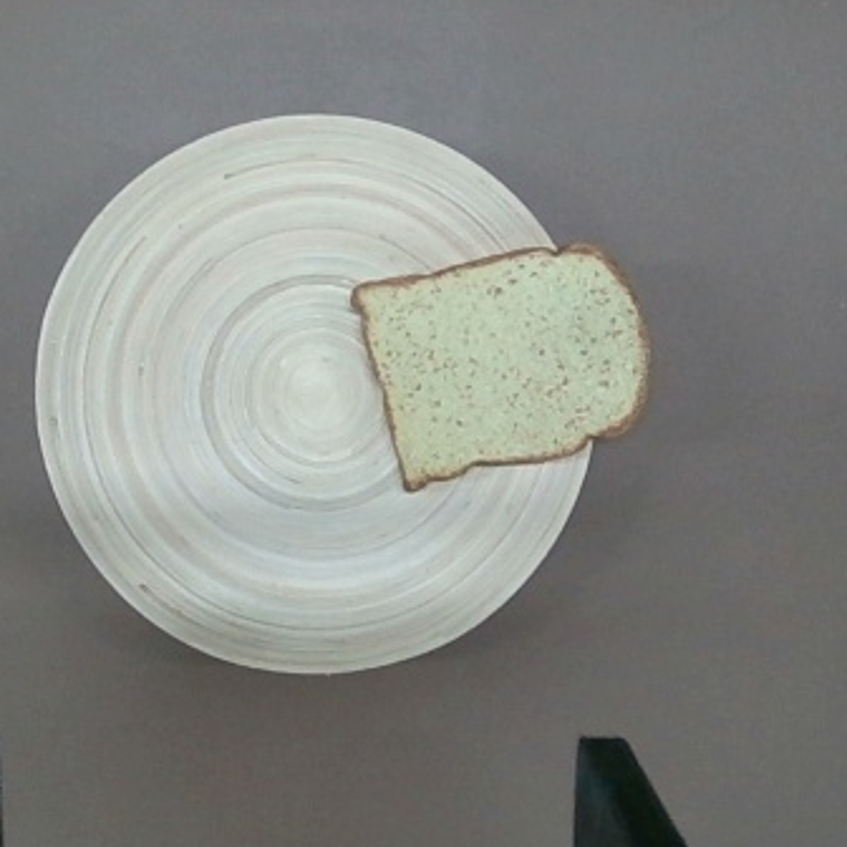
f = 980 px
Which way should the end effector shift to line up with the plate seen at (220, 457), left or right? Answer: left
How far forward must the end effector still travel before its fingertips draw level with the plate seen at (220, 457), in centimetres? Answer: 38.2
